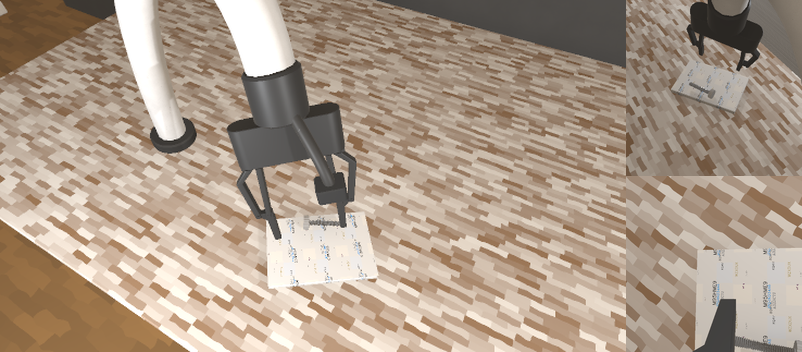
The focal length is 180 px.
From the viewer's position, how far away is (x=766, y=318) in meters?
0.17

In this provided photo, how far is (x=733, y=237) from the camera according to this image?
20.2 cm

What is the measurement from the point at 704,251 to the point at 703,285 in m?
0.04

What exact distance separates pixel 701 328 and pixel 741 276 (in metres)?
0.07

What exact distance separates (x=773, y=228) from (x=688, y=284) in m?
0.12

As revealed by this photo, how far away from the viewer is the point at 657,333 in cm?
22.1

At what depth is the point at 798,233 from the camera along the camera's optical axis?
0.592 ft

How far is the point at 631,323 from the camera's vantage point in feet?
0.76

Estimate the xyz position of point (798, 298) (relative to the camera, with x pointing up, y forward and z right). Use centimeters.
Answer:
(-3.4, 16.6, 8.2)

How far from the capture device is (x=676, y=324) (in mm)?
214

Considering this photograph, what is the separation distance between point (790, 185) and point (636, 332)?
0.25 metres

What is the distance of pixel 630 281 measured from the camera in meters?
0.24

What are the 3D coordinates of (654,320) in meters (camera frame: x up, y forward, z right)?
(-0.068, 0.223, -0.070)

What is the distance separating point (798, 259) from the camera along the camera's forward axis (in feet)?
0.55

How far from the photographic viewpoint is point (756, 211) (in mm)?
197

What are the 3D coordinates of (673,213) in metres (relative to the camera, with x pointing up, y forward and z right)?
(0.063, 0.228, -0.049)

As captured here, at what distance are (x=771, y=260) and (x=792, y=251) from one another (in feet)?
0.07
